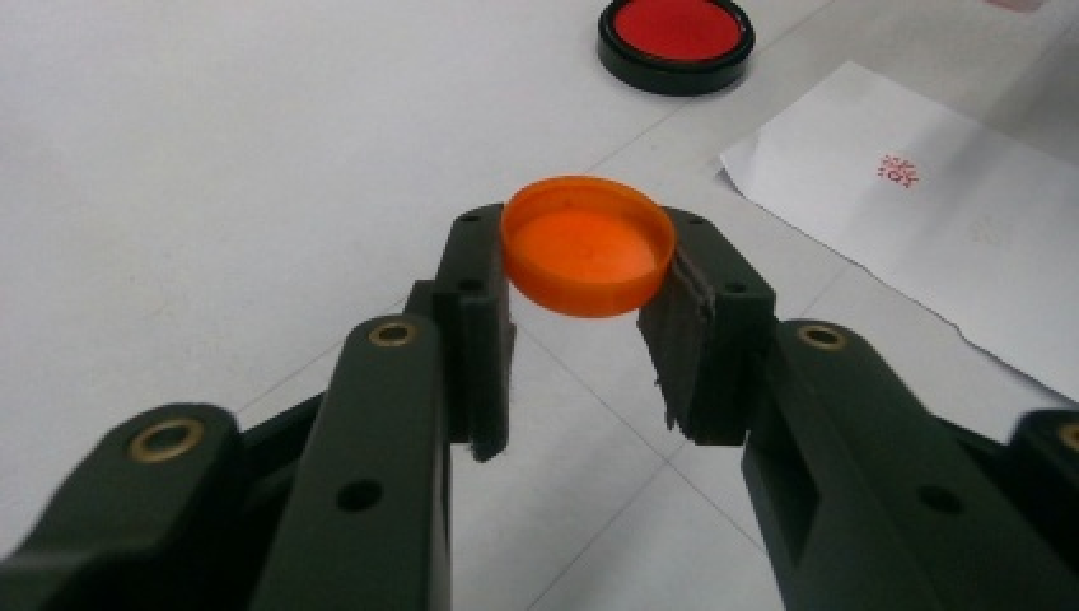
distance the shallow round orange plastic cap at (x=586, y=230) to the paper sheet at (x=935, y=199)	18.8 cm
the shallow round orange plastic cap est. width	2.4 cm
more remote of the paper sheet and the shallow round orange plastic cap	The paper sheet
